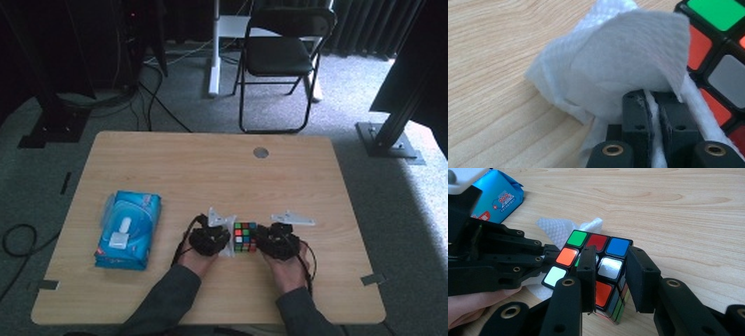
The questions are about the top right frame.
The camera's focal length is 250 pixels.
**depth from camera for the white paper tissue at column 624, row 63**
3.2 in

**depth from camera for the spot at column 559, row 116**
4.4 in

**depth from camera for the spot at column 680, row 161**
2.7 in

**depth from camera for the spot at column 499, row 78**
4.8 in

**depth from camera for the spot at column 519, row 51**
5.2 in

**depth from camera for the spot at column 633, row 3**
3.6 in

